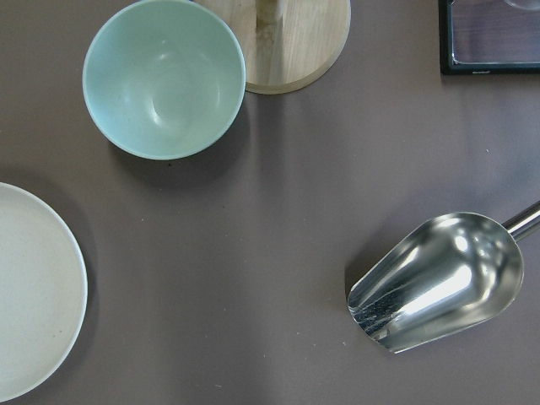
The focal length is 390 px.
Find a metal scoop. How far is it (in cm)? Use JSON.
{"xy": [452, 274], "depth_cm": 34.1}
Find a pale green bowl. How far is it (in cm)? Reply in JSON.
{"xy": [164, 72], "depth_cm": 36.4}
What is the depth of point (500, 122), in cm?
36.8
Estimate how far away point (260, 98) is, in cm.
37.4
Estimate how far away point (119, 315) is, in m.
0.370
